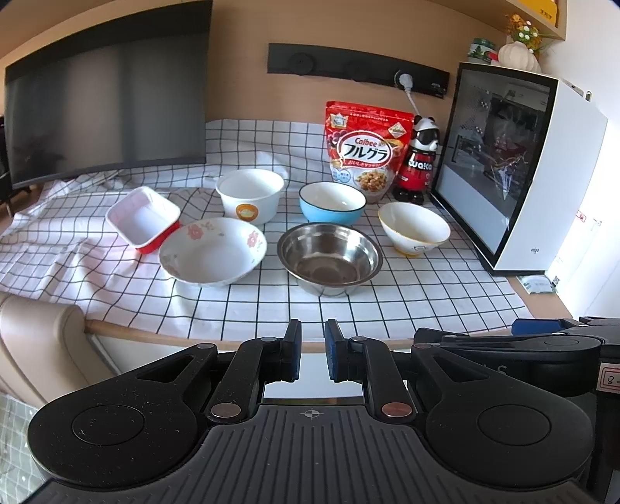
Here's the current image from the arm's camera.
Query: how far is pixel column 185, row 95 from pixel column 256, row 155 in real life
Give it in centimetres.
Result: 25.5cm
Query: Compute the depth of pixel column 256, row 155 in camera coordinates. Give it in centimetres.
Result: 73.4cm
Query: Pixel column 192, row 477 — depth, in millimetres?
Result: 38mm
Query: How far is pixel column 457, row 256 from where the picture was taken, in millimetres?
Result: 591mm
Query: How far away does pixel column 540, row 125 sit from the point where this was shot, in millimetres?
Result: 358mm
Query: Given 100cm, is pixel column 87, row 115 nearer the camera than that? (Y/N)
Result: Y
